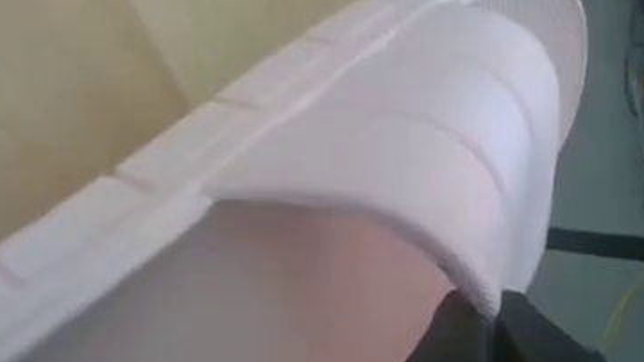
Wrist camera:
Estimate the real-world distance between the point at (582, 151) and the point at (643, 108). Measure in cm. about 51.4 cm
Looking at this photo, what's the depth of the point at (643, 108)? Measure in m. about 2.205 m
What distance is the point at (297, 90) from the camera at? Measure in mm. about 123 mm
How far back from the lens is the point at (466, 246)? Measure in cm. about 10.0 cm
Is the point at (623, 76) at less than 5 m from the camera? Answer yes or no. yes
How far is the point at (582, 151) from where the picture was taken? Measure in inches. about 76.0 in
